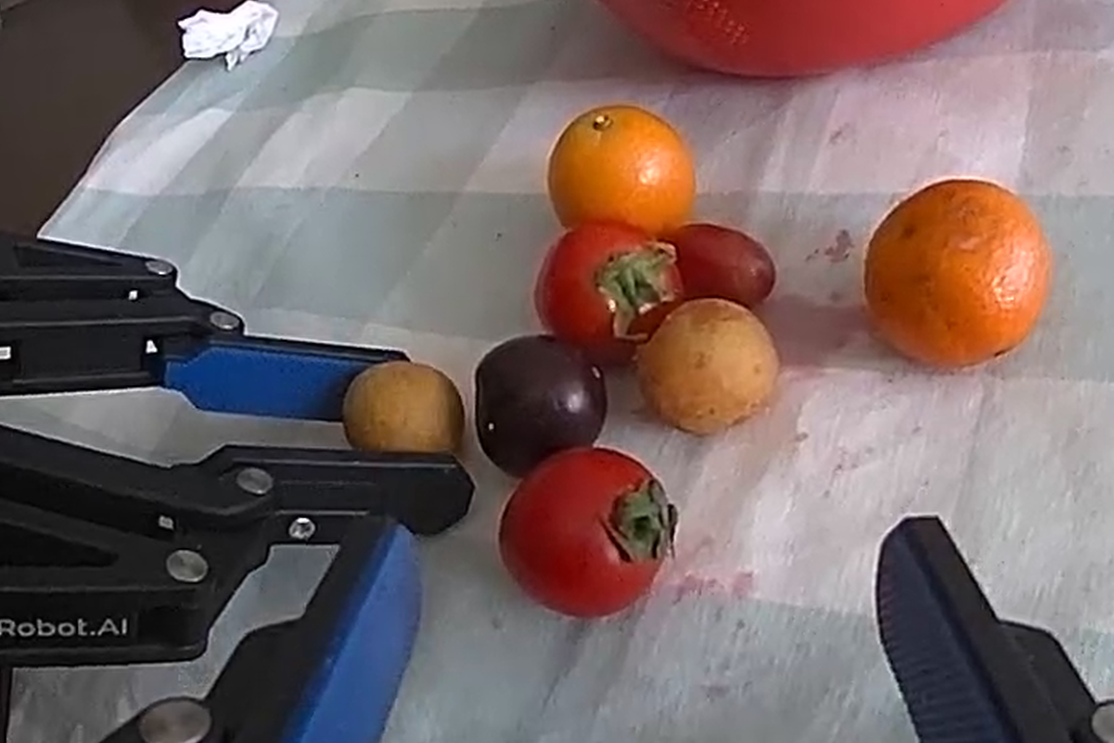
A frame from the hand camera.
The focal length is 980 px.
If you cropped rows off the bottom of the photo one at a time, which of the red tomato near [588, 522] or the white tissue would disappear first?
The red tomato
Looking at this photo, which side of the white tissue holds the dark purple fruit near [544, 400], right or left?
Right
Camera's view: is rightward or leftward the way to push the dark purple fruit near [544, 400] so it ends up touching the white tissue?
Leftward
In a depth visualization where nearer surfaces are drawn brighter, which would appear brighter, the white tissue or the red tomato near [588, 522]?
The red tomato
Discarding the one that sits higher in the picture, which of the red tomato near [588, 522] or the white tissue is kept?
The red tomato
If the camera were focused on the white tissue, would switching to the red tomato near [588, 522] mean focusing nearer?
Yes
